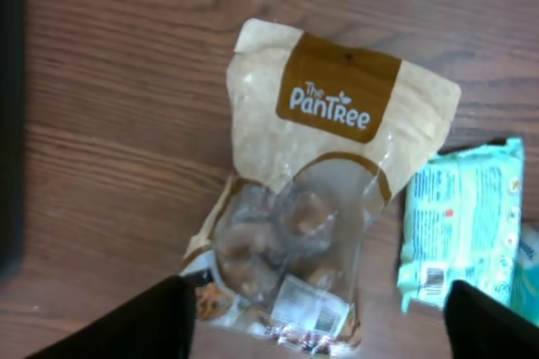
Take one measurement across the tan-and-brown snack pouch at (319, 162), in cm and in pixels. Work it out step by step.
Actual size: about 21.9 cm
Opposite edges: (267, 339), (354, 48)
Size in the image = sqrt((354 - 267)^2 + (339 - 48)^2) = 304 px
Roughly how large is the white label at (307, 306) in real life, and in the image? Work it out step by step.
Actual size: about 4.8 cm
Opposite edges: (278, 296), (345, 320)
Size in the image = sqrt((345 - 278)^2 + (320 - 296)^2) = 71 px
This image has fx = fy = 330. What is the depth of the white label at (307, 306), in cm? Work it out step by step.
Depth = focal length * actual size / size in the image = 330 * 4.8 / 71 = 22.3 cm
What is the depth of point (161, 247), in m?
0.26
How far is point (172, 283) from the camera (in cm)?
8.7
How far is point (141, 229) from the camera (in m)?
0.26
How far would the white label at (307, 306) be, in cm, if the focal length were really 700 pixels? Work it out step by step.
Depth = focal length * actual size / size in the image = 700 * 4.8 / 71 = 47.3 cm
